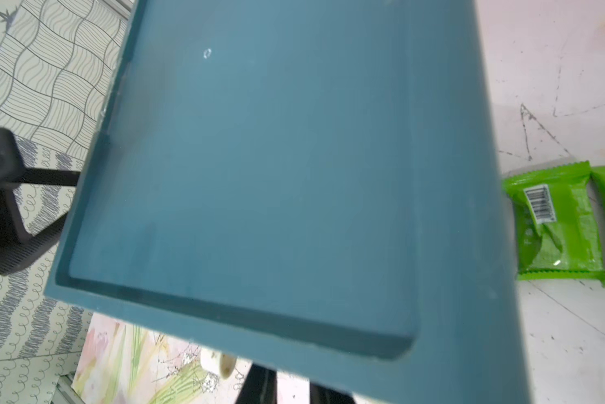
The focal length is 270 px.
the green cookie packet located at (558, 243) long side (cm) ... 7.5
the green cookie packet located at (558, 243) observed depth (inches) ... 7.6
